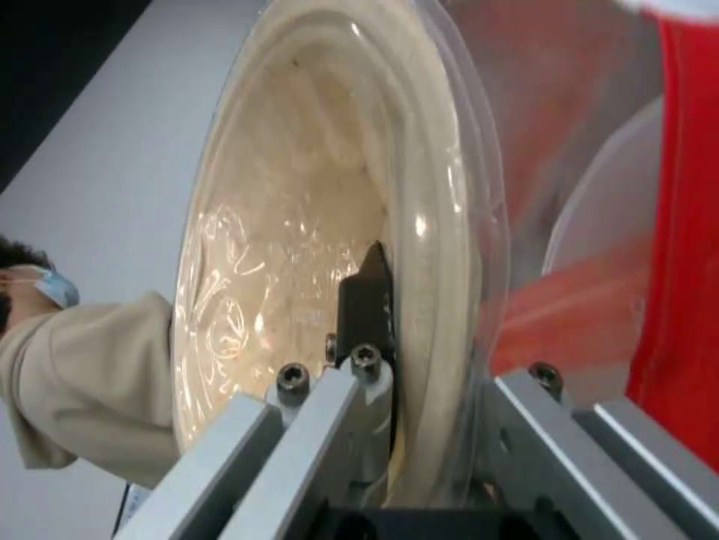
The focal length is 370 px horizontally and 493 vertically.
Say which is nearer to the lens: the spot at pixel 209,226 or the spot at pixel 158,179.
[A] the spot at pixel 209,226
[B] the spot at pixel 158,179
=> [A]
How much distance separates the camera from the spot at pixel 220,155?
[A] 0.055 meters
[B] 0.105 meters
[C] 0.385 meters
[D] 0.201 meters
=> [D]
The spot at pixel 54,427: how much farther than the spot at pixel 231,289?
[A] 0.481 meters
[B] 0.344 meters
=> [A]
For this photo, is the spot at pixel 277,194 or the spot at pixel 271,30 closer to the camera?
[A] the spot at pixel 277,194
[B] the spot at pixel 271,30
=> [B]
